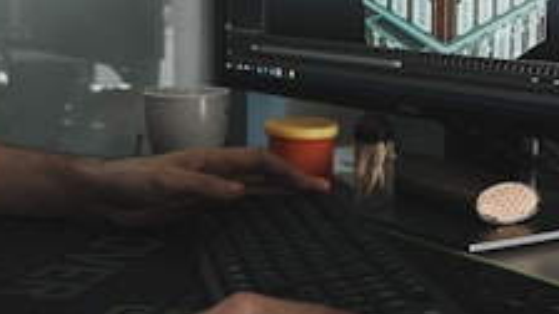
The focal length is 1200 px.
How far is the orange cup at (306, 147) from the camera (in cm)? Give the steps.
Opposite edges: (265, 132), (339, 132)
Real span ≈ 7.6 cm
Span in the image = 339 − 265 = 74 px
Distance = focal length × real span ÷ span in the image = 1200 × 7.6 ÷ 74 = 123.2 cm
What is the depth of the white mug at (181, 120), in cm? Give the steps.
Opposite edges: (143, 120), (229, 120)
Real span ≈ 9.7 cm
Span in the image = 229 − 143 = 86 px
Distance = focal length × real span ÷ span in the image = 1200 × 9.7 ÷ 86 = 135.3 cm
